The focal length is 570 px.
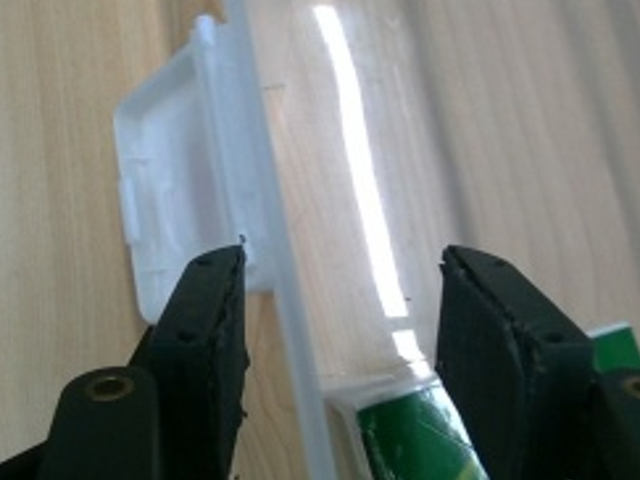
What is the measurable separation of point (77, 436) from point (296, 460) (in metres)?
0.16

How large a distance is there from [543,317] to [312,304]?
0.490 feet

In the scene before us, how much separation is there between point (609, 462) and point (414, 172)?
0.600 ft

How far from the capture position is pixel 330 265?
8.89 inches

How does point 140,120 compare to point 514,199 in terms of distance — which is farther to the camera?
point 514,199

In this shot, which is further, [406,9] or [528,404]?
[406,9]

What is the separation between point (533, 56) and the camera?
0.25m

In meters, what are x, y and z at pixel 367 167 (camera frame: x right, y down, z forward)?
(0.019, -0.029, 0.236)

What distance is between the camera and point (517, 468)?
0.07m

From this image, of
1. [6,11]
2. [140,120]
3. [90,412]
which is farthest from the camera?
[6,11]

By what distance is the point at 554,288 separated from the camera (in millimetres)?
232

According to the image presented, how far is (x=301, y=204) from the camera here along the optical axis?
0.755ft

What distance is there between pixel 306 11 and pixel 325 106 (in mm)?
45

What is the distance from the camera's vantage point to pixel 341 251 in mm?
227

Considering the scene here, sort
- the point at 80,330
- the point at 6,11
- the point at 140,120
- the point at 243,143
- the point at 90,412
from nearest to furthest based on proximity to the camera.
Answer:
1. the point at 90,412
2. the point at 243,143
3. the point at 140,120
4. the point at 80,330
5. the point at 6,11

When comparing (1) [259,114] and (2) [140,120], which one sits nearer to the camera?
(1) [259,114]

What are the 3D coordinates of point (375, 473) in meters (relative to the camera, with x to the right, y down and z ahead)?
(0.013, 0.056, 0.137)

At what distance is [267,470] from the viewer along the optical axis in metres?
0.21

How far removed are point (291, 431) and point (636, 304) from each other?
147mm

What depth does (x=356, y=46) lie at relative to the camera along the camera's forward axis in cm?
24.8

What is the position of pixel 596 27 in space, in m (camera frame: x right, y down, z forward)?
(0.123, -0.094, 0.261)

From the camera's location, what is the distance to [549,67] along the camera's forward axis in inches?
10.00

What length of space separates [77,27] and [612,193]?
0.23 metres
